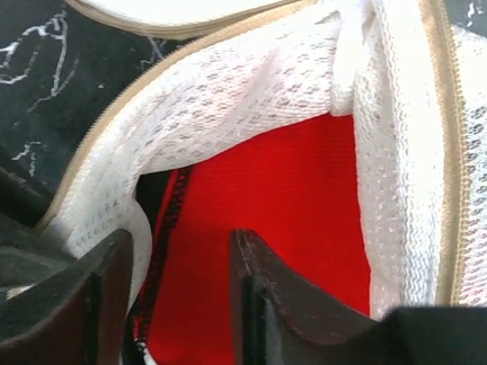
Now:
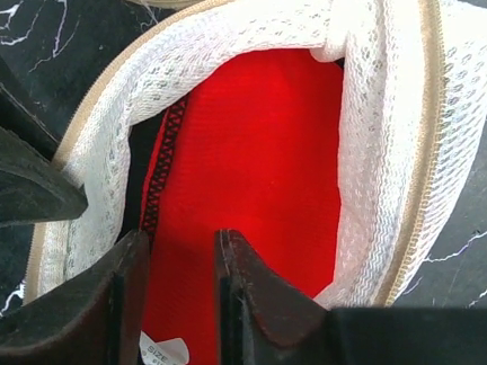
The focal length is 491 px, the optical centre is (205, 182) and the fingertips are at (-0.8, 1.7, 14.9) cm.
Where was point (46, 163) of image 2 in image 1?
[26, 232]
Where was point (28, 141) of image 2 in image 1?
[5, 210]
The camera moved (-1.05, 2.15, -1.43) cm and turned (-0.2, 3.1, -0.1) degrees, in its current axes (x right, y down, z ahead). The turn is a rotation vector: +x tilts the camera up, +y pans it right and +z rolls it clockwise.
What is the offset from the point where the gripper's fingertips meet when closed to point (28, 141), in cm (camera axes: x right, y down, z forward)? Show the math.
Match in image 1: (5, 210)
Lens distortion: small
With the camera's turn undone = (5, 210) rotated by (0.2, -3.1, 0.1) degrees = (-27, 209)
Parallax in y = 209 - 141 = 68 px
Pixels from centre = 209 - 182 = 27 px
Depth = (focal length · move down - pixels from centre · move ahead) / parallax = (491 · 2.15 - 27 · (-1.43)) / 68 = (1055.65 - (-38.61)) / 68 = 1094.26 / 68 = 16.1 cm
Right of the camera = (x - centre x) · depth / focal length = (28 - 205) · 16.1 / 491 = -5.8 cm
Down from the camera = (y - centre y) · depth / focal length = (141 - 182) · 16.1 / 491 = -1.3 cm
From the fingertips = (right, down, depth) - fingertips = (-5.8, -1.3, 16.1) - (-0.8, 1.7, 14.9) = (-5.0, -3.0, 1.2) cm
Between the fingers? no
